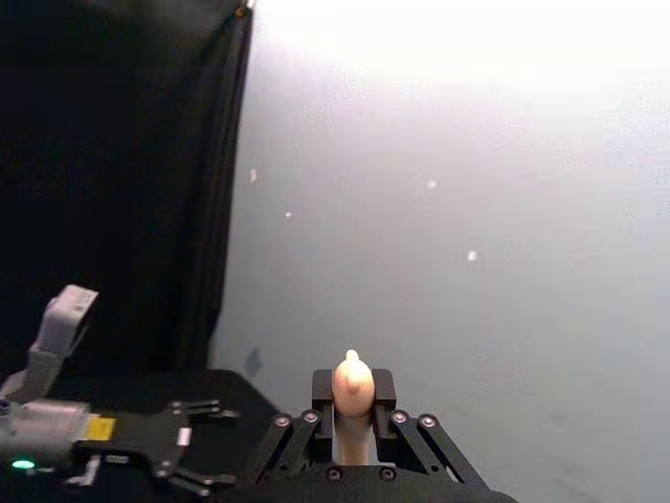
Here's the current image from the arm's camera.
depth from camera for point [374, 124]
Options: 65 centimetres | 104 centimetres
65 centimetres

How much farther from the camera is point [335, 307] than point [500, 168]?
Options: 30 centimetres | 21 centimetres
21 centimetres

Would you say point [294, 184] or point [207, 39] is farther from the camera?
Options: point [294, 184] | point [207, 39]
point [207, 39]

distance from camera to point [45, 29]?
Options: 83 centimetres | 123 centimetres | 184 centimetres
83 centimetres

what is distance of point [656, 359] to the camera
Options: 20 centimetres | 60 centimetres | 34 centimetres | 11 centimetres
34 centimetres

Point [500, 168] is how far from point [656, 359]?
Options: 24 centimetres | 12 centimetres
24 centimetres

